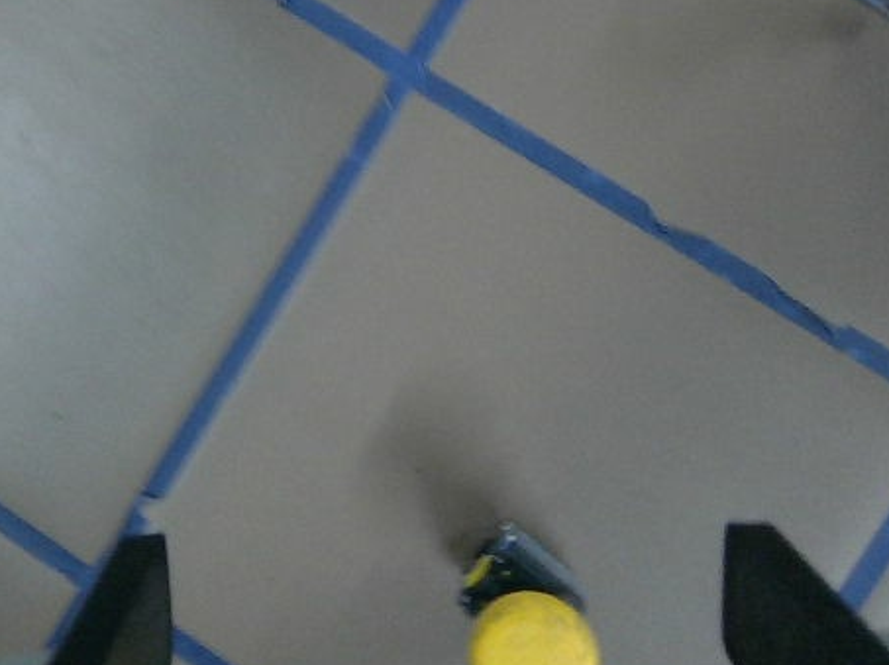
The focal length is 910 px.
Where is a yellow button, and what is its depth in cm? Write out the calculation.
Pixel: (532, 642)
Opposite edges: (471, 641), (595, 641)
Size in pixels = 595 - 471 = 124 px
True size ≈ 3.8 cm
Distance = focal length × true size / size in pixels = 910 × 3.8 / 124 = 27.9 cm
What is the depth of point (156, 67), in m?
0.369
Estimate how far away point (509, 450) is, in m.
0.349
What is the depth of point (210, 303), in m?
0.364
